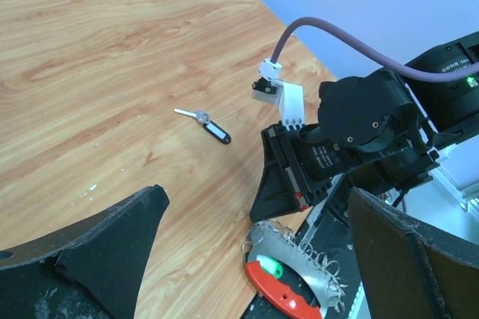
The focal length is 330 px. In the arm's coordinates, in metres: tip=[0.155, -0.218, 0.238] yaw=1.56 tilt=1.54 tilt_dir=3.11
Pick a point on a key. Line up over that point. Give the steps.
Key: at (200, 116)
Where the gripper would land: (131, 301)
Error right in the image ≈ 0.041 m
Error up in the image ≈ 0.252 m
Image right, in the arm's axes = (cos(yaw), sin(yaw)) = (cos(1.56), sin(1.56)) = (0.011, 1.000)
Image up, in the arm's axes = (-sin(yaw), cos(yaw)) = (-1.000, 0.011)
Move = error right × image right + error up × image up = 0.041 × (0.011, 1.000) + 0.252 × (-1.000, 0.011) = (-0.252, 0.044) m
Target = tip + move = (0.155, -0.218) + (-0.252, 0.044) = (-0.097, -0.174) m
Distance to move = √((-0.252)² + 0.044²) = 0.256 m
Lined up before the move (within 0.02 m)? 0.256 ≥ 0.02, so no
